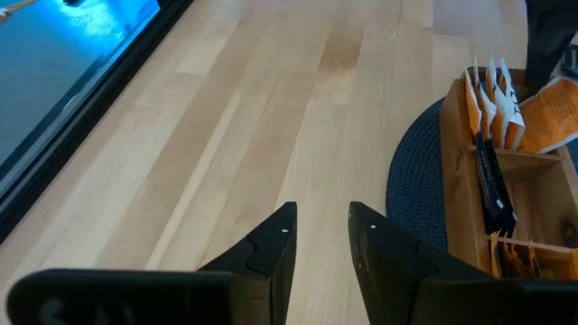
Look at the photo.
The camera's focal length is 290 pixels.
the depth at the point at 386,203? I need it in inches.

10.6 in.

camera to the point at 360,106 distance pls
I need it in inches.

13.3 in.

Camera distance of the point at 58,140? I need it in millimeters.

306 mm.

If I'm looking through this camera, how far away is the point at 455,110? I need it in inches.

10.6 in.

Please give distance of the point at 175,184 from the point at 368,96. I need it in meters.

0.236 m.

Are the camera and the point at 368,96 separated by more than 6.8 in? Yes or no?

Yes.

